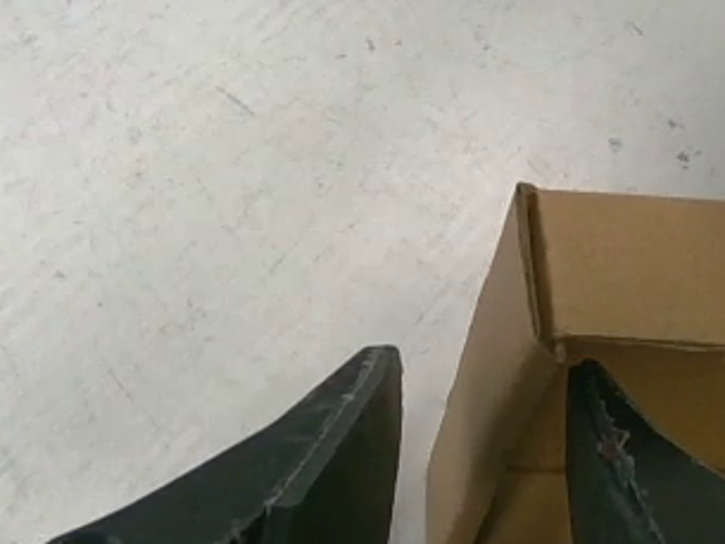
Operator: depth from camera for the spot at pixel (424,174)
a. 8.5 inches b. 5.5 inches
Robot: a. 8.5 inches
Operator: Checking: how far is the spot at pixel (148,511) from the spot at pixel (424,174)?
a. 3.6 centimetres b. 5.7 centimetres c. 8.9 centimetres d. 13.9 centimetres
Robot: d. 13.9 centimetres
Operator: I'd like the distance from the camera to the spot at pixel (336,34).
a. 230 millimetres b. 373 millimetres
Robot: a. 230 millimetres
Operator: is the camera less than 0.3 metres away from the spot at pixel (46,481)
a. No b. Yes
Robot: b. Yes
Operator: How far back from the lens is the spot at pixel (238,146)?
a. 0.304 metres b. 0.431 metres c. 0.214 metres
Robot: c. 0.214 metres
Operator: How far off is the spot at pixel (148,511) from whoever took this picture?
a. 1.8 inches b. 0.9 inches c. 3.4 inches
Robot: c. 3.4 inches
